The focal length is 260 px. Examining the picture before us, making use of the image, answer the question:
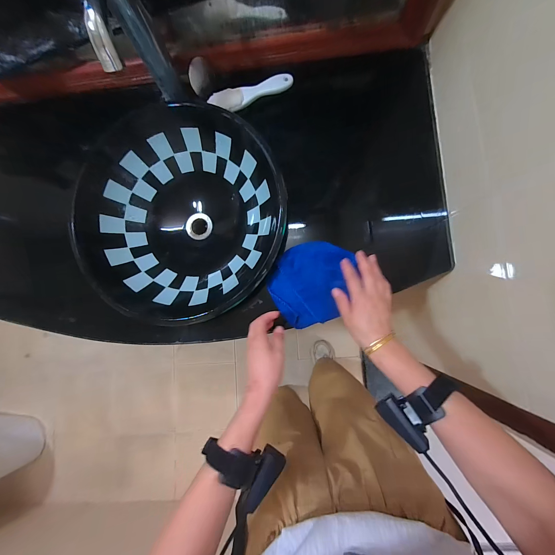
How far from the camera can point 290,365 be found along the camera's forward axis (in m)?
1.25

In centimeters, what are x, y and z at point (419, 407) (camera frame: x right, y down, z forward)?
(16.8, 15.3, 31.3)

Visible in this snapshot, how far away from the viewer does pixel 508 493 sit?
240 mm

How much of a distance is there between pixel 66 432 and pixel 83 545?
530mm

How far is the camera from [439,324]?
21.16 inches

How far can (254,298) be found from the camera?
53.4 centimetres

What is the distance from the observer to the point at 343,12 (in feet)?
1.52

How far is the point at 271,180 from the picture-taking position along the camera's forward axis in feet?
1.59

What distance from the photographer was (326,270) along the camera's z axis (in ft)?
1.59

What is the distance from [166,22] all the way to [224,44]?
10.9 cm

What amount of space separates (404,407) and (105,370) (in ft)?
4.80

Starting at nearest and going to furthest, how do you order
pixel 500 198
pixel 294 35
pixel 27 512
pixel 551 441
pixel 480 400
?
pixel 551 441, pixel 500 198, pixel 480 400, pixel 294 35, pixel 27 512

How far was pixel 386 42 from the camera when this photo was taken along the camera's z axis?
1.620 feet

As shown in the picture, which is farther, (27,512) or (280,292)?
(27,512)

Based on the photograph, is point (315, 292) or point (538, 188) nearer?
point (538, 188)

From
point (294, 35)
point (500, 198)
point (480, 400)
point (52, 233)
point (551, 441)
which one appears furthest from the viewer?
point (52, 233)

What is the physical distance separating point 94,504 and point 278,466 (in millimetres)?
1631

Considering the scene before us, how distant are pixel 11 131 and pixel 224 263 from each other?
0.61 metres

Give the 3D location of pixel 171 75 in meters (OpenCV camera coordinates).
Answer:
(-0.193, -0.366, 0.480)

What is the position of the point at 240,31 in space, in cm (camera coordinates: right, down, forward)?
(-6.6, -44.2, 47.5)

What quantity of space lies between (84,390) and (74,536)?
665 mm

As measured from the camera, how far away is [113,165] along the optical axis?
0.54 meters

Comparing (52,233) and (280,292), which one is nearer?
(280,292)
